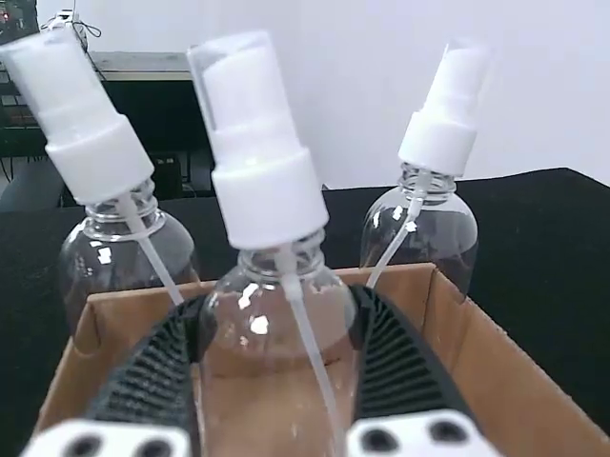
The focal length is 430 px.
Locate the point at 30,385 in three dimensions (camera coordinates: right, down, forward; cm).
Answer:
(-11.4, 6.8, 18.3)

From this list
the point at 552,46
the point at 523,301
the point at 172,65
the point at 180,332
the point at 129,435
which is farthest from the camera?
the point at 172,65

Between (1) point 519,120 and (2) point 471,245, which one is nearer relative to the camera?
(2) point 471,245

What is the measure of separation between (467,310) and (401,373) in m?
0.084

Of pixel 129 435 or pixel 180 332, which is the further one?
pixel 180 332

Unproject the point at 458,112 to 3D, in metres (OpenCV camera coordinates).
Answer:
(0.050, -0.035, 0.137)

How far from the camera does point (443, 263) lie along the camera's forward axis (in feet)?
0.518

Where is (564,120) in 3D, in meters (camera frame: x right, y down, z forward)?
(0.303, -0.119, 0.497)

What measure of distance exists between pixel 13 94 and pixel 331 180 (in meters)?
0.858

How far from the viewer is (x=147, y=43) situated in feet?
6.007

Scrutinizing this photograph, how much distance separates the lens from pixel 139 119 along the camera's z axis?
163.1 cm

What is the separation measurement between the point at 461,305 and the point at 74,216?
293 millimetres

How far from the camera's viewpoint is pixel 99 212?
0.124m

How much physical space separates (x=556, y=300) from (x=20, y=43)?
29.4 centimetres

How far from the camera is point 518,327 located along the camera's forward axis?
0.246 metres

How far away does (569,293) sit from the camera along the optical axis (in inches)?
10.84

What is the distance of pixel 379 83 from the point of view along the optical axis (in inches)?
37.54

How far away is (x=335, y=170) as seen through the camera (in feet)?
4.213

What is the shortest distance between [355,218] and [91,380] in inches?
10.10

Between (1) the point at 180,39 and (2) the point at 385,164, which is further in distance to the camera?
(1) the point at 180,39

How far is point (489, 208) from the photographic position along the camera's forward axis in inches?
14.92

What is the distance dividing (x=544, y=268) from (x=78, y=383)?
289mm

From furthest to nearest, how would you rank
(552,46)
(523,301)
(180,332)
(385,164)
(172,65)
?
1. (172,65)
2. (385,164)
3. (552,46)
4. (523,301)
5. (180,332)
